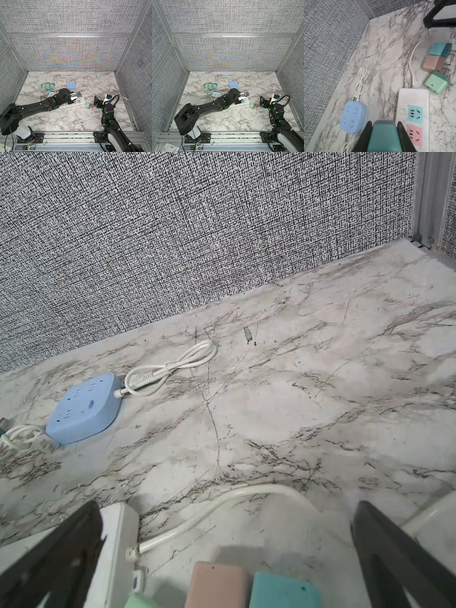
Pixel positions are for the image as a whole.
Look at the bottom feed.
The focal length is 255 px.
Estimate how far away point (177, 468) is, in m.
0.279
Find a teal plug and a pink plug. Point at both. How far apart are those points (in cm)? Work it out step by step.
Teal plug: at (286, 590), depth ≈ 15.9 cm
Pink plug: at (219, 584), depth ≈ 17.3 cm
Offset in the image plane ≈ 4.3 cm
Depth offset = 17.3 − 15.9 = 1.4 cm
Straight-line distance = √(offset in the image plane² + depth offset²) = √(4.3² + 1.4²) = 4.5 cm
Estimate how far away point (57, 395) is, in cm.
49.8
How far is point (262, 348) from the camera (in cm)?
37.5
